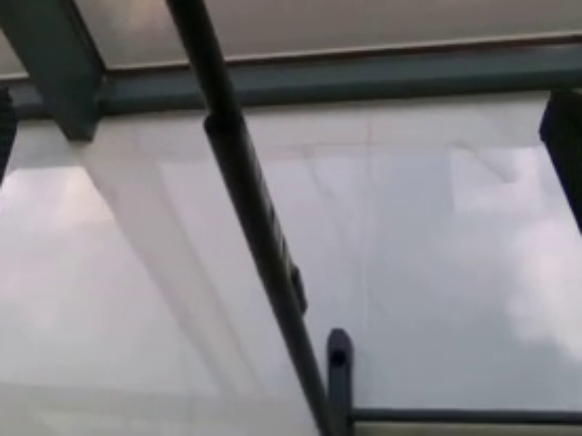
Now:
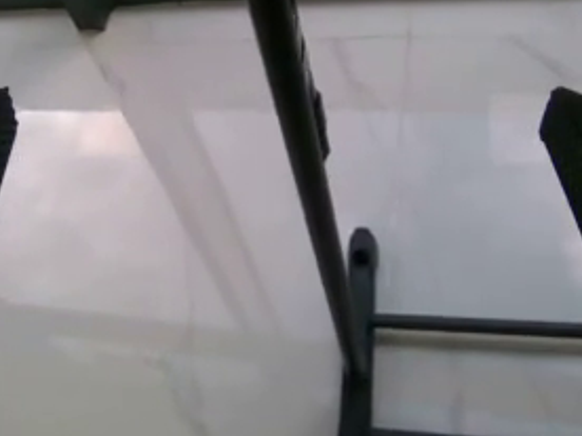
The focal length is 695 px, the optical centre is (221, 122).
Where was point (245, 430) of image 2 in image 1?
out of view
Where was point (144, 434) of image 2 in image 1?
out of view
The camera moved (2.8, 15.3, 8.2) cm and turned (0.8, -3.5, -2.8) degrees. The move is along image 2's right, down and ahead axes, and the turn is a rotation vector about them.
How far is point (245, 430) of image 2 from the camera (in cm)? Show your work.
In image 1: out of view, so can't triangulate
Depth by eye ~ 73.4 cm
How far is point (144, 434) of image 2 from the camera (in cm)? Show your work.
In image 1: out of view, so can't triangulate
Depth by eye ~ 74.9 cm
